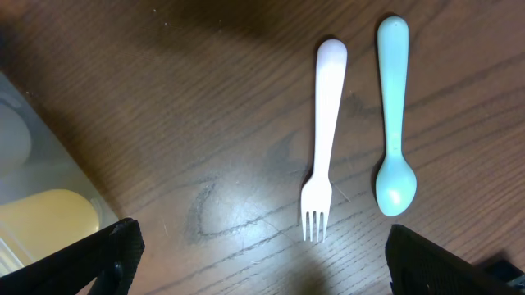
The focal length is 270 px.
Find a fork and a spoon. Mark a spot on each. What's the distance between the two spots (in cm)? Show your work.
Fork: pixel (327, 132), depth ≈ 20.4 cm
Spoon: pixel (394, 107), depth ≈ 20.3 cm
Difference across the image ≈ 5.4 cm
Depth difference = 20.4 - 20.3 = 0.1 cm
Straight-line distance = √(difference across the image² + depth difference²) = √(5.4² + 0.1²) = 5.4 cm
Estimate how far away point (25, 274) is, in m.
0.061
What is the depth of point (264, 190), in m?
0.224
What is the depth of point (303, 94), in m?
0.205
